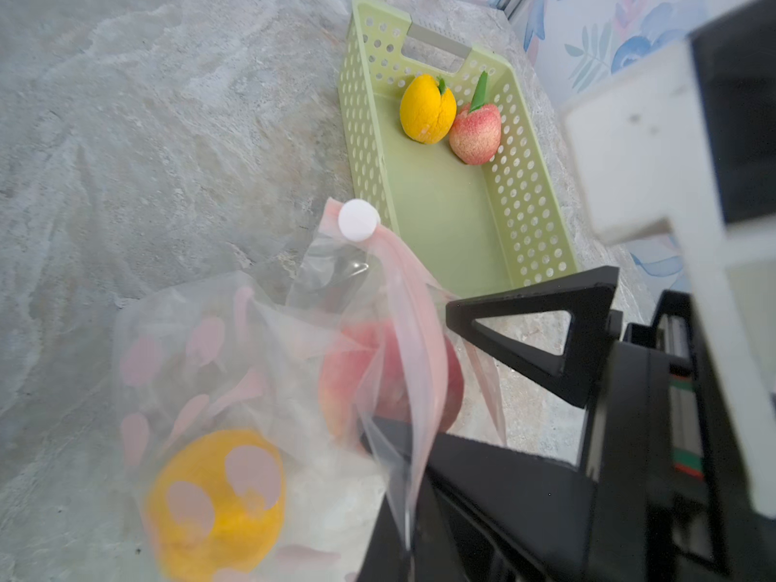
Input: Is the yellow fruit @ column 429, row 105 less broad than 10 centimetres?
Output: Yes.
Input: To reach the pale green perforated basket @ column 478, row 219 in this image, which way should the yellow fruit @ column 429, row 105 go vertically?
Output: Down.
